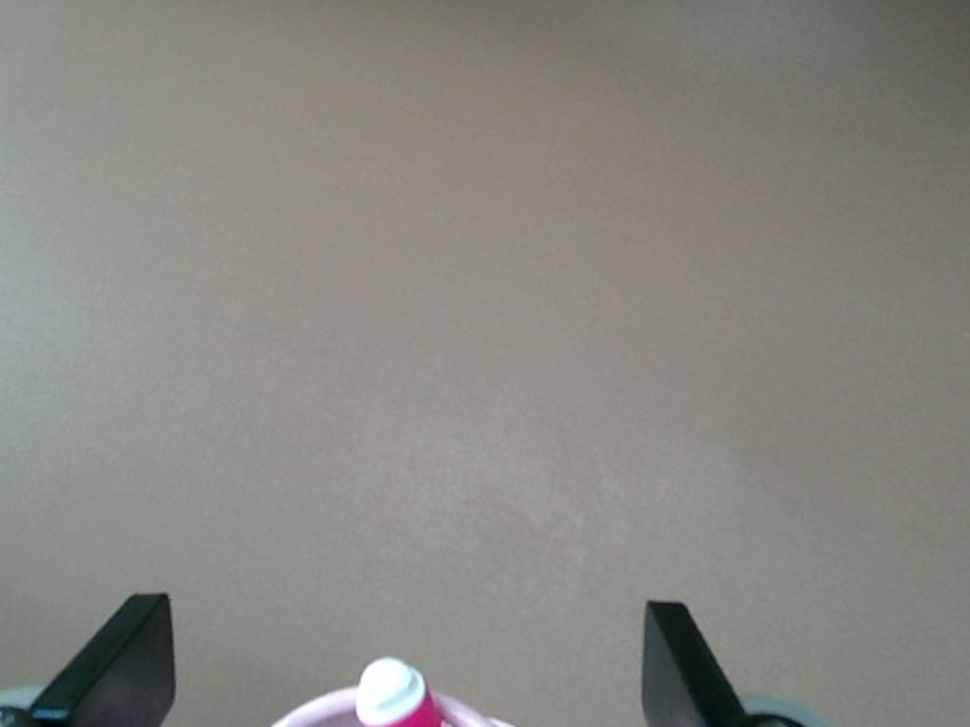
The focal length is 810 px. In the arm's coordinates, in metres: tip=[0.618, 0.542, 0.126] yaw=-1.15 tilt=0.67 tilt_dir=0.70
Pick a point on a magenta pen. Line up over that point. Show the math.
Magenta pen: pixel (396, 709)
Going straight down, the gripper lands at: (516, 686)
Gap right in the image ~ -0.009 m
Gap up in the image ~ -0.015 m
Image right, in the arm's axes = (cos(yaw), sin(yaw)) = (cos(-1.15), sin(-1.15)) = (0.408, -0.913)
Image up, in the arm's axes = (-sin(yaw), cos(yaw)) = (0.913, 0.408)
Move = gap right * image right + gap up * image up = -0.009 * (0.408, -0.913) + (-0.015) * (0.913, 0.408) = (-0.017, 0.002) m
New position = tip + move = (0.618, 0.542) + (-0.017, 0.002) = (0.601, 0.544) m
Distance to move = sqrt((-0.017)**2 + 0.002**2) = 0.017 m
Already lined up (within 0.02 m)? 0.017 < 0.02, so yes
